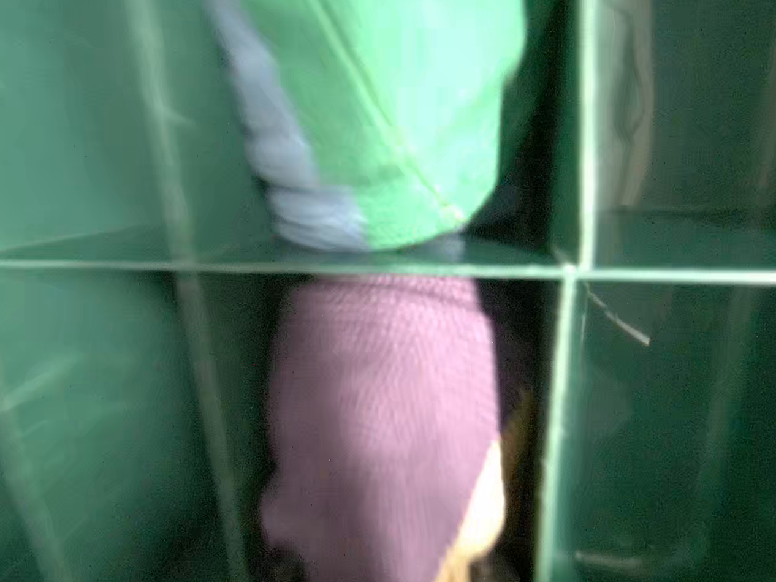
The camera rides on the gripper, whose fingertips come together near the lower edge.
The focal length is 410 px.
How far must the jaws travel forward to reach the level of the blue sock at 381,95 in centimetres? Roughly is fine.
1 centimetre

how to center the jaws on the blue sock at 381,95? left or right, up or down, how much
Measure in centimetres. Roughly is fine.
left 0 centimetres and up 9 centimetres

